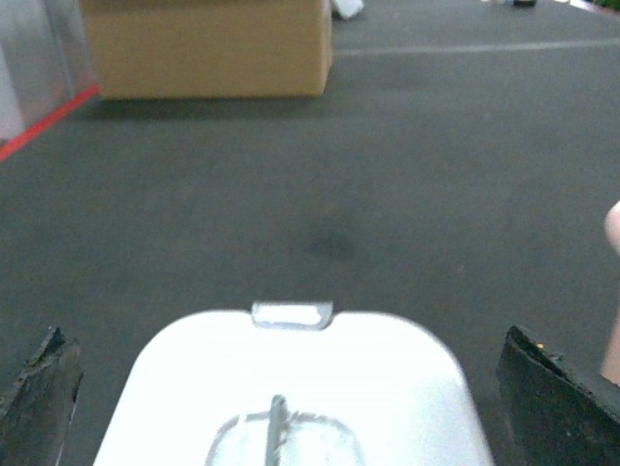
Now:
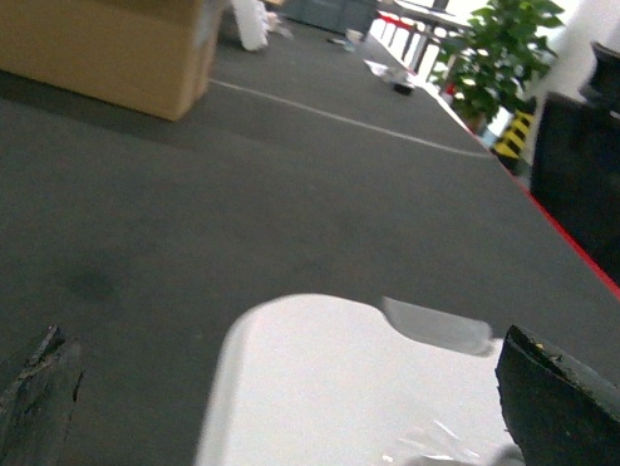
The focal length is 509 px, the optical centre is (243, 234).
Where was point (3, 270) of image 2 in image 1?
[249, 253]
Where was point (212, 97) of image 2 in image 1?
[340, 67]
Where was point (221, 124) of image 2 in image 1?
[364, 86]
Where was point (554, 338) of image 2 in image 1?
out of view
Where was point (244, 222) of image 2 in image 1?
[440, 162]
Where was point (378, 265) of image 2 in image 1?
[603, 167]
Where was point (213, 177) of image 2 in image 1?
[385, 132]
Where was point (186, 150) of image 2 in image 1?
[345, 116]
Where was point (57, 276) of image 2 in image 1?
[298, 247]
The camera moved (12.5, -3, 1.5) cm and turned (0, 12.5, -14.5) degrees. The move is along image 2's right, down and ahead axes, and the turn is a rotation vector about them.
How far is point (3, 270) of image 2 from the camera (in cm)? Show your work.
Same point in image 1: (249, 253)
Lens distortion: small
With the camera's turn undone = (249, 253) rotated by (0, -12.5, 14.5) degrees = (133, 240)
Disparity in x = 133 - 3 = 130 px
Pixels from centre = 133 - 243 = -110 px
Depth = (focal length * move right - pixels from centre * move ahead) / disparity = (509 * 12.5 - (-110) * 1.5) / 130 = (6362.5 - (-165)) / 130 = 6527.5 / 130 = 50.2 cm
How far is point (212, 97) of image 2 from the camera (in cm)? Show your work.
Same point in image 1: (340, 67)
Lens distortion: small
With the camera's turn undone = (340, 67) rotated by (0, -12.5, 14.5) degrees = (267, 86)
Disparity in x = 267 - 212 = 55 px
Pixels from centre = 267 - 243 = 24 px
Depth = (focal length * move right - pixels from centre * move ahead) / disparity = (509 * 12.5 - 24 * 1.5) / 55 = (6362.5 - 36) / 55 = 6326.5 / 55 = 115.0 cm
